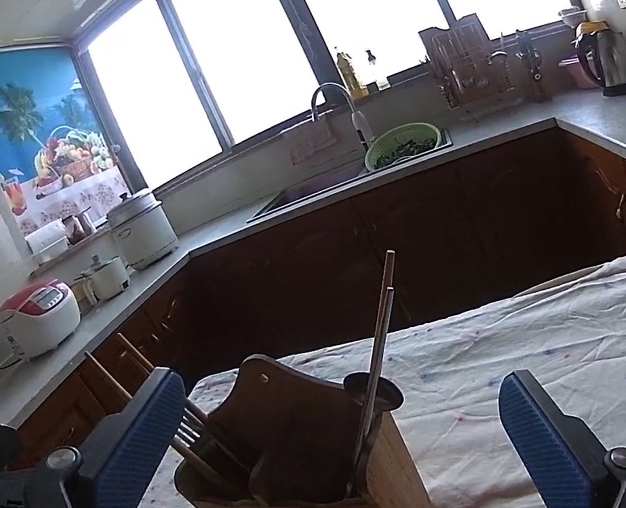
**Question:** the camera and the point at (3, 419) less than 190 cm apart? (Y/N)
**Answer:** Y

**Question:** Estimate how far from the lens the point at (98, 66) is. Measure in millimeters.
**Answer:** 2180 mm

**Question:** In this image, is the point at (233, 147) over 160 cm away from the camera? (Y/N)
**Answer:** Y

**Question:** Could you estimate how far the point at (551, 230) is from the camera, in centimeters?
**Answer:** 119.4 cm

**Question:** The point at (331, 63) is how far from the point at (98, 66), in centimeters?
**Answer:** 151.3 cm

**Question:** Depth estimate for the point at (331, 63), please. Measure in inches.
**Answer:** 74.0 in

